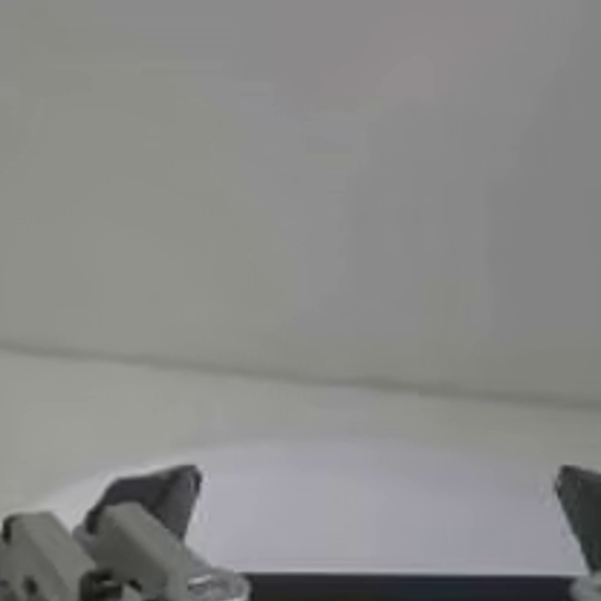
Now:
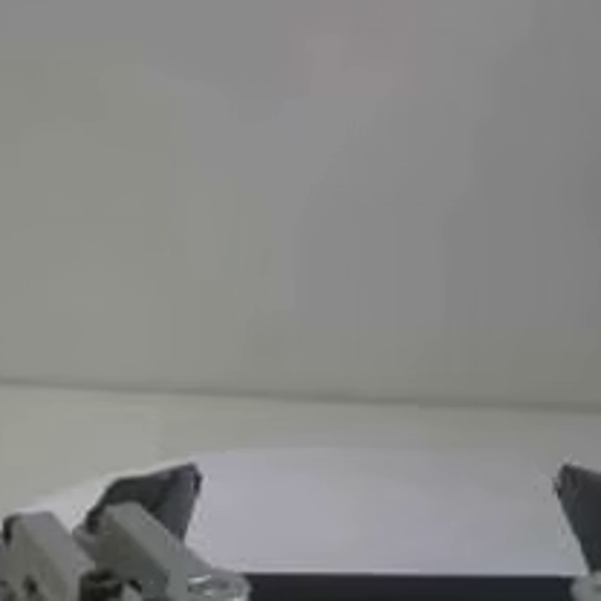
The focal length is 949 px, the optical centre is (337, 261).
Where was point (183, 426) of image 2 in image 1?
[216, 406]
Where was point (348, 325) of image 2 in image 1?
[395, 312]
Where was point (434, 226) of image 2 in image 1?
[489, 215]
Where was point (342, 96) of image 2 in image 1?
[400, 77]
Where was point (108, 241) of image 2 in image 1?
[154, 215]
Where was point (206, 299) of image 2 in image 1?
[251, 278]
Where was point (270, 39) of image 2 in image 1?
[328, 14]
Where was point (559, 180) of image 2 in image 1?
out of view
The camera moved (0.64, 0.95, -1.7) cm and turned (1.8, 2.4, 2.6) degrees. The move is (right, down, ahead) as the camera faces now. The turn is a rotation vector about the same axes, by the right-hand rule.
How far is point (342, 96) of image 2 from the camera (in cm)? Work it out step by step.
Same point in image 1: (400, 77)
Lens distortion: small
Without the rotation = (400, 77) rotated by (-1.8, -2.4, -2.6) degrees = (352, 106)
Disparity in x = 352 - 342 = 10 px
Pixels from centre = 352 - 337 = 15 px
Depth = (focal length * move right - pixels from centre * move ahead) / disparity = (949 * 0.64 - 15 * (-1.7)) / 10 = (607.36 - (-25.5)) / 10 = 632.86 / 10 = 63.3 cm
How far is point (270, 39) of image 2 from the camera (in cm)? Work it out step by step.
Same point in image 1: (328, 14)
Lens distortion: small
Without the rotation = (328, 14) rotated by (-1.8, -2.4, -2.6) degrees = (278, 47)
Disparity in x = 278 - 270 = 8 px, too small to triangulate
Depth ≈ 62.7 cm
